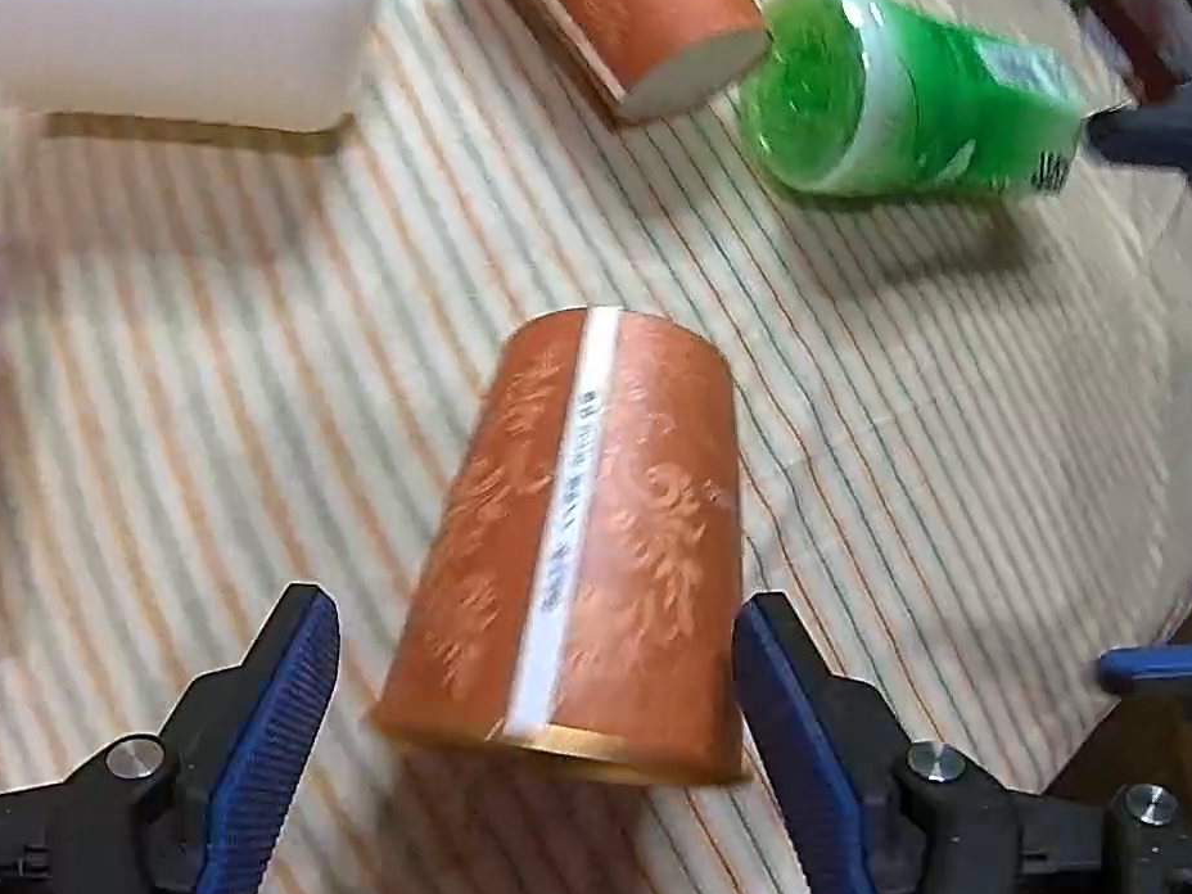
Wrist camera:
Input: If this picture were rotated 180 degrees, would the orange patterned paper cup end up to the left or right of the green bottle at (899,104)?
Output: right
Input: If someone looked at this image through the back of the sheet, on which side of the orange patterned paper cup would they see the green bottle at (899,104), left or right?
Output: left
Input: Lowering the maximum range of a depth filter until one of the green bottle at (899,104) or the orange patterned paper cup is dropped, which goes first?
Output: the green bottle
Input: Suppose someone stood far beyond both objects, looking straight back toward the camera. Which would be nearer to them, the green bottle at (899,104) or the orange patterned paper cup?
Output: the green bottle
